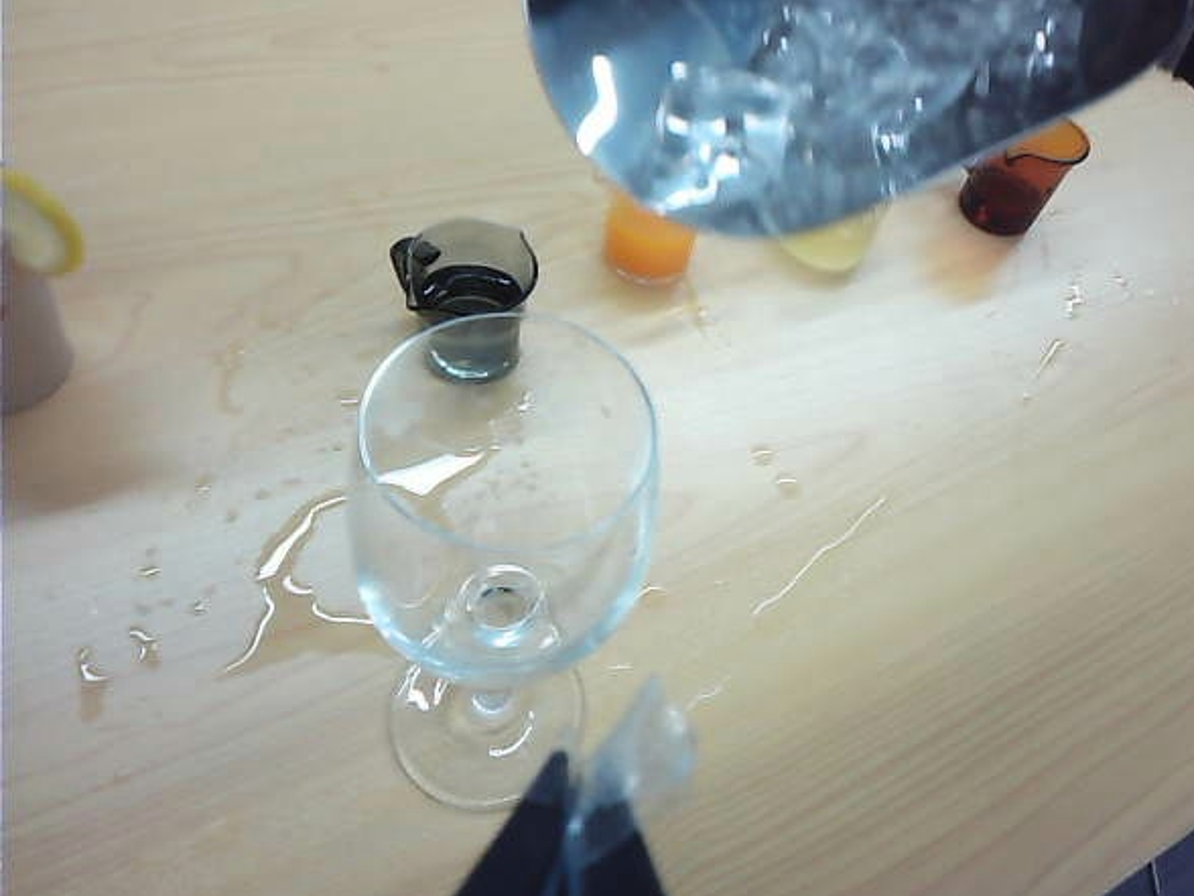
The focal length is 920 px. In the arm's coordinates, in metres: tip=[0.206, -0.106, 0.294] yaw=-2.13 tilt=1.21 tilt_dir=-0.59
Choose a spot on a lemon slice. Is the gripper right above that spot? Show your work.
Lemon slice: pixel (43, 236)
Spot straight below the gripper: below the image
Gap right in the image ≈ -0.207 m
Gap up in the image ≈ 0.233 m
Image right, in the arm's axes = (cos(yaw), sin(yaw)) = (cos(-2.13), sin(-2.13)) = (-0.531, -0.848)
Image up, in the arm's axes = (-sin(yaw), cos(yaw)) = (0.848, -0.531)
Move = gap right * image right + gap up * image up = -0.207 * (-0.531, -0.848) + 0.233 * (0.848, -0.531) = (0.308, 0.052) m
Target = tip + move = (0.206, -0.106) + (0.308, 0.052) = (0.514, -0.054) m
Length of the move = sqrt(0.308^2 + 0.052^2) = 0.312 m
Lined up (within 0.02 m)? 0.312 >= 0.02, so no
